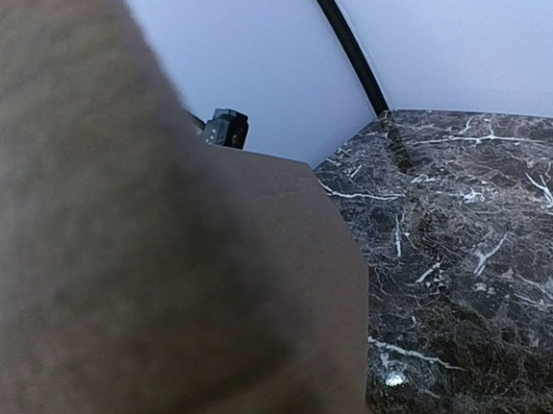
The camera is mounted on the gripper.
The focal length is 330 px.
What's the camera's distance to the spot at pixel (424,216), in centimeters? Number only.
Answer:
44.1
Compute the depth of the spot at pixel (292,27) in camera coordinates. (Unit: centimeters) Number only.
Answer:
71.6
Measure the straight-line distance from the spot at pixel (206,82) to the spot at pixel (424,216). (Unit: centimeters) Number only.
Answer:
50.4
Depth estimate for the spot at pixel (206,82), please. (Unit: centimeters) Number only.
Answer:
65.6
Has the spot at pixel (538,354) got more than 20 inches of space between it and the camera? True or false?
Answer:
False
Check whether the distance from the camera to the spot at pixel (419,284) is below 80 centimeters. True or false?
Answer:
True
